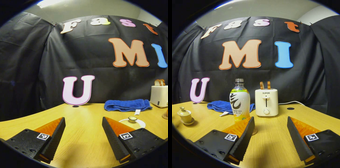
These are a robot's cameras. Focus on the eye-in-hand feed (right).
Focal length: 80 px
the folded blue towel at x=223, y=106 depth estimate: 48.1 cm
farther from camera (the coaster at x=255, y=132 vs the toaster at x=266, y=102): the toaster
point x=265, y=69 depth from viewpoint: 62.1 cm
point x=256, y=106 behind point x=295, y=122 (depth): 29.3 cm
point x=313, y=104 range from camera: 50.4 cm
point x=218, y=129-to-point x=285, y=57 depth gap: 36.1 cm
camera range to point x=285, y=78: 59.0 cm
